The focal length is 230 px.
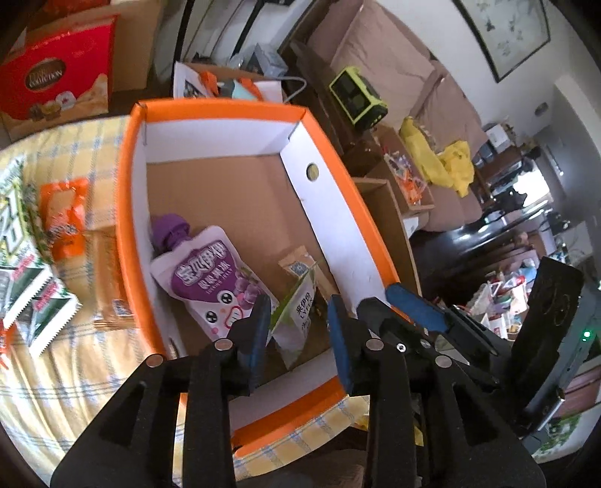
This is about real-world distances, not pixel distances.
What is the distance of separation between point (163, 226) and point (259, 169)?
0.447ft

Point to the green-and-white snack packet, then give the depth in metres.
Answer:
(297, 319), 0.151 metres

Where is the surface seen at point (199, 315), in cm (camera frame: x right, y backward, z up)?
(-6.5, -13.7, -4.8)

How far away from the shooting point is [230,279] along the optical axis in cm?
16.4

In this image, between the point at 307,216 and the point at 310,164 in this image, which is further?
the point at 307,216

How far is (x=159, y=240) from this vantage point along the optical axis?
5.93 inches

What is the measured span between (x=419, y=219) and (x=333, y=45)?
745mm

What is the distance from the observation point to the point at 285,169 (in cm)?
27.3

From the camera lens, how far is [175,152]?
0.635 ft

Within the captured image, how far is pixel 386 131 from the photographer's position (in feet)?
2.617

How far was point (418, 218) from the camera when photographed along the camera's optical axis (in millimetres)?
818

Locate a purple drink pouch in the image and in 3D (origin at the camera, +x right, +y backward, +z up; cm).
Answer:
(210,278), at (-6.4, -16.0, -2.6)

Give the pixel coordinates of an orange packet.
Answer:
[66,214]

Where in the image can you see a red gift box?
[56, 86]

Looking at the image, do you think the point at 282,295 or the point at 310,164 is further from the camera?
the point at 310,164

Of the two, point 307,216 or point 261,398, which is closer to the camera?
point 261,398

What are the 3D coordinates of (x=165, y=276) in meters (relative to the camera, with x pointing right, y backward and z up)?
(-0.089, -0.137, -0.023)

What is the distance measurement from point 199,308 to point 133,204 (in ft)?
0.264

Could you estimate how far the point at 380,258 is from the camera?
0.641 feet

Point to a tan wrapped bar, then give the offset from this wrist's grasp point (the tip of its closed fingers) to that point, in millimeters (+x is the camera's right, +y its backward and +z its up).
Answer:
(107, 270), offset (-139, 5, 14)

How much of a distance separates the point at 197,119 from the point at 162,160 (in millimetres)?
59

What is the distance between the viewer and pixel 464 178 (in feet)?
4.062
